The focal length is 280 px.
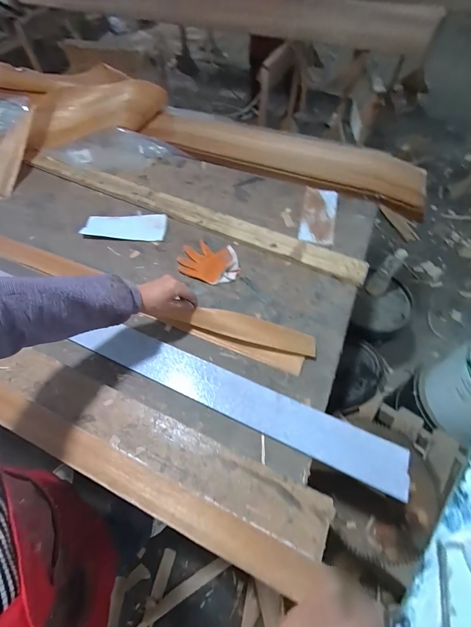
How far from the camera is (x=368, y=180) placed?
39.07 inches

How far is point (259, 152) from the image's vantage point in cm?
107.4

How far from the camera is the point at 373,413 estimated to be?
79.9cm

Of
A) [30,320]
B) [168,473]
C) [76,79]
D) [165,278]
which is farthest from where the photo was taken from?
[76,79]

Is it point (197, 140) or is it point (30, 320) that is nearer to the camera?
point (30, 320)

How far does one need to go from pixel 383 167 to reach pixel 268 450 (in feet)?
3.178

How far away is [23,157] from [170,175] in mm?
574

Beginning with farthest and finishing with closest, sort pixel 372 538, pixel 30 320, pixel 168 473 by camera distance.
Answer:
pixel 372 538 → pixel 168 473 → pixel 30 320

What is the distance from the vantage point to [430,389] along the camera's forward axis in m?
0.939

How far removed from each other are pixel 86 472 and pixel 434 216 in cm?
270.1

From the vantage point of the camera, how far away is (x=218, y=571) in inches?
41.56

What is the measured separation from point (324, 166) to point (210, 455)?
103.1 cm

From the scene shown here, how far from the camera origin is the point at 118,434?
1.634 feet

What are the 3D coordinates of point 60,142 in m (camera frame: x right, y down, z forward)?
(-0.666, -0.651, 1.032)

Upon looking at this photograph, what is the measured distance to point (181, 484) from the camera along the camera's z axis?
0.463 meters

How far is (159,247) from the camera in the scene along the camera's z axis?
778 millimetres

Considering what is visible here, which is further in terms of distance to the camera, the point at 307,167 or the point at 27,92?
the point at 27,92

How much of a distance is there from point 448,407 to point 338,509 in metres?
0.451

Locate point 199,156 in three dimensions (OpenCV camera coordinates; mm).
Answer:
(-134, -570, 1009)

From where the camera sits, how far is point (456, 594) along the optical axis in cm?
55.2

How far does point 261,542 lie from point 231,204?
0.864m

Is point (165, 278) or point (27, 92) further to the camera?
point (27, 92)

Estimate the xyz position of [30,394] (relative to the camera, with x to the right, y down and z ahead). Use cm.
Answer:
(-39.8, 15.7, 53.2)
